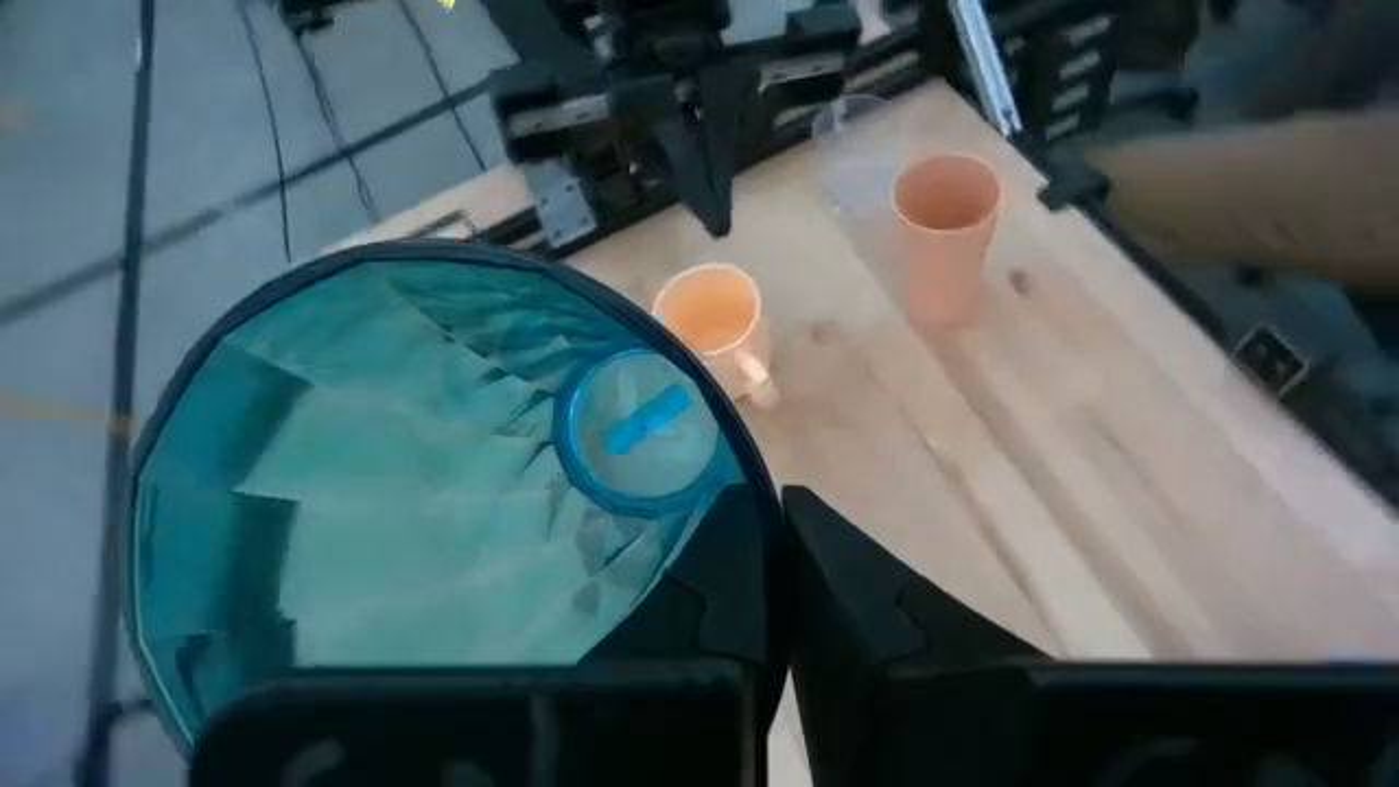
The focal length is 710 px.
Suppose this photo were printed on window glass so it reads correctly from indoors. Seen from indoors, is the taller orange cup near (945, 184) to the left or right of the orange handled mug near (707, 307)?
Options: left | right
right
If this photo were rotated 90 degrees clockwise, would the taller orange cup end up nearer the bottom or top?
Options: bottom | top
bottom
